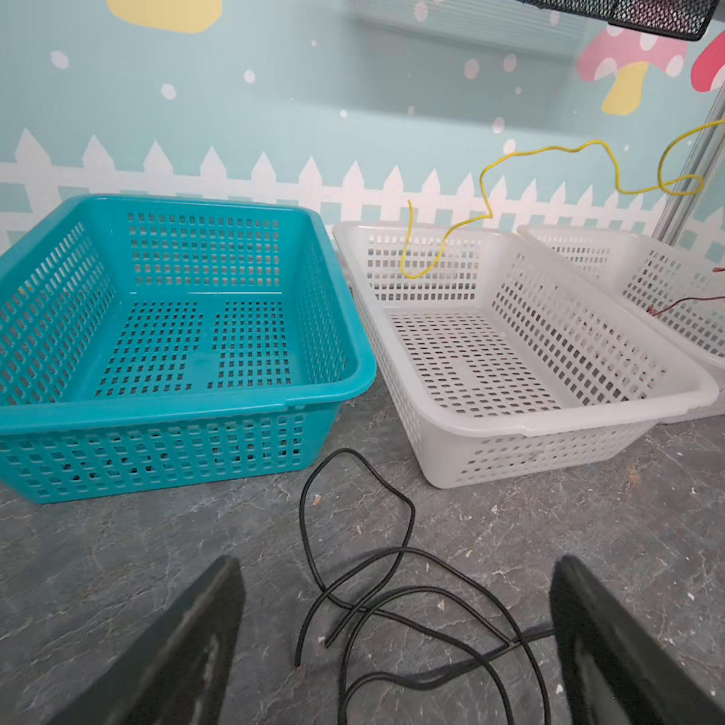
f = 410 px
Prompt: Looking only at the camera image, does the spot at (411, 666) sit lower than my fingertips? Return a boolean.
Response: True.

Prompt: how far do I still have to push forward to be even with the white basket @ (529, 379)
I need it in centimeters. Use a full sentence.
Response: The white basket @ (529, 379) lies ahead of the gripper tips, along the gripper axis, by 34.1 centimeters.

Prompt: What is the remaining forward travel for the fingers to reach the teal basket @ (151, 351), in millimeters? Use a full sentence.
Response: The axial distance from the jaws to the teal basket @ (151, 351) is 308 millimeters.

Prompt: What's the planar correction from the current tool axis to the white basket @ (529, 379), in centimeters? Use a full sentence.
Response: To line the gripper up with the white basket @ (529, 379) in its own frame, it should move 16.0 centimeters right and 15.1 centimeters down.

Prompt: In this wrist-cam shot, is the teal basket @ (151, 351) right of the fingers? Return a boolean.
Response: False

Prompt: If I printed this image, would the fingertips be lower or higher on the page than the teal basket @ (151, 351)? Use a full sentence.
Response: The fingertips are lower in the image.

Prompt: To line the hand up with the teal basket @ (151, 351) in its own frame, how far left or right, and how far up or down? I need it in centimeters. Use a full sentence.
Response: To center the teal basket @ (151, 351) on the tool axis, the gripper moves 24.3 centimeters left and 9.8 centimeters down.

